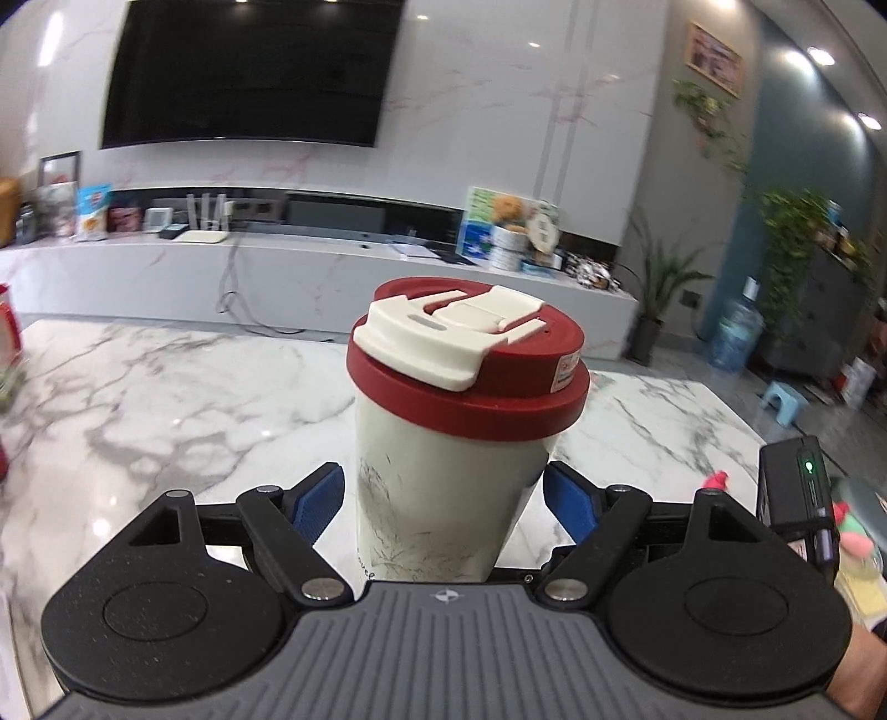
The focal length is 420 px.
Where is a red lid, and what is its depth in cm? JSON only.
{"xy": [528, 391], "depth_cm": 10.6}
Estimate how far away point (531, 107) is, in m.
1.476
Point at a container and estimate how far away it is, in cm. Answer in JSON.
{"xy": [740, 328], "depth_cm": 198.2}
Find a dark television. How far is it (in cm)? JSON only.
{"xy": [198, 68], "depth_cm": 105.7}
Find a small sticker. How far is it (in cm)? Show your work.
Location: (568, 363)
Edges: (557, 392), (572, 353)
Size in the image = sqrt((572 - 557)^2 + (392 - 353)^2) = 42 px
Real size ≈ 1.2 cm
Distance from the camera = focal length * real size / size in the image = 420 * 1.2 / 42 = 12.0 cm
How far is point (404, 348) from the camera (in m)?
0.105
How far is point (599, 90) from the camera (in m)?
1.463
